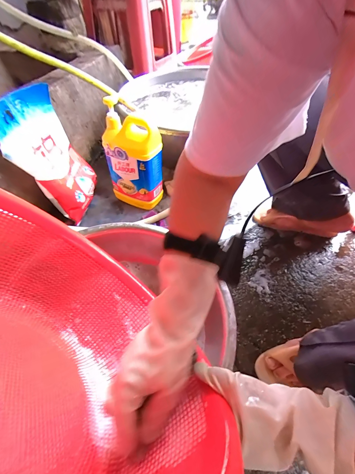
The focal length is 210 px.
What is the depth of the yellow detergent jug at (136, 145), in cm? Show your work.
Opposite edges: (118, 96), (119, 199)
Real size ≈ 28.9 cm
Size in the image = √((119 − 118)² + (199 − 96)²) = 103 px
Depth = focal length × real size ÷ size in the image = 210 × 28.9 ÷ 103 = 58.9 cm
